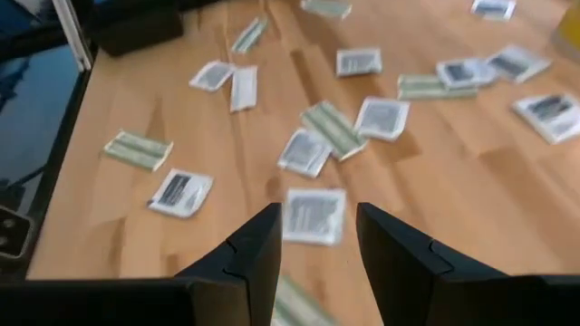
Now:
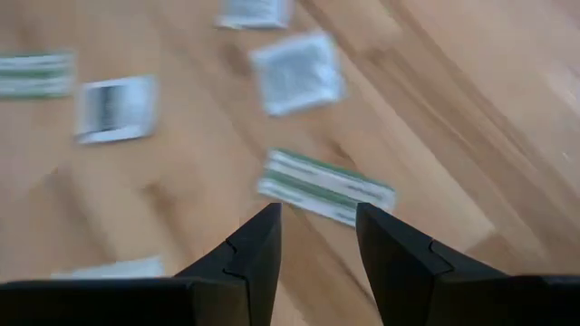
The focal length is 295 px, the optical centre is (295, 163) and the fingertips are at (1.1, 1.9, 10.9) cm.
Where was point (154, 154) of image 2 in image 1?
[188, 234]
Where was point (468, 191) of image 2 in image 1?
out of view
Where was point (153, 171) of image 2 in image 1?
[181, 246]
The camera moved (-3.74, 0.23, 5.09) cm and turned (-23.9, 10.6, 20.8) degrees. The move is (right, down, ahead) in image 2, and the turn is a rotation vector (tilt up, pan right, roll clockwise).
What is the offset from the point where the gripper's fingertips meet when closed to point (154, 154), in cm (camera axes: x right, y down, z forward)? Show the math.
Match in image 1: (188, 234)
Lens distortion: small
Without the rotation = (188, 234) rotated by (23.9, -10.6, -20.8) degrees = (140, 157)
Disparity in x = 140 - 154 = -14 px
Pixels from centre = 140 - 295 = -155 px
Depth = (focal length * move right - pixels from centre * move ahead) / disparity = (295 * (-3.74) - (-155) * 5.09) / (-14) = (-1103.3 - (-788.95)) / (-14) = -314.35 / (-14) = 22.5 cm
Right of the camera = (x - centre x) * depth / focal length = (154 - 295) * 22.5 / 295 = -10.8 cm
Down from the camera = (y - centre y) * depth / focal length = (154 - 163) * 22.5 / 295 = -0.7 cm
Offset = (right, down, depth) - fingertips = (-10.8, -0.7, 22.5) - (1.1, 1.9, 10.9) = (-11.9, -2.6, 11.6) cm
Would closing now pinch that exact spot? no
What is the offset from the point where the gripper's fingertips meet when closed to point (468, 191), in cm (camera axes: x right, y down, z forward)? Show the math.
Match in image 1: out of view, so can't triangulate
Depth ~ 19.5 cm
Right of the camera = (x - centre x) * depth / focal length = (468 - 295) * 19.5 / 295 = 11.4 cm
Down from the camera = (y - centre y) * depth / focal length = (191 - 163) * 19.5 / 295 = 1.9 cm
Offset = (right, down, depth) - fingertips = (11.4, 1.9, 19.5) - (1.1, 1.9, 10.9) = (10.3, 0.0, 8.6) cm
Would closing now pinch that exact spot? no
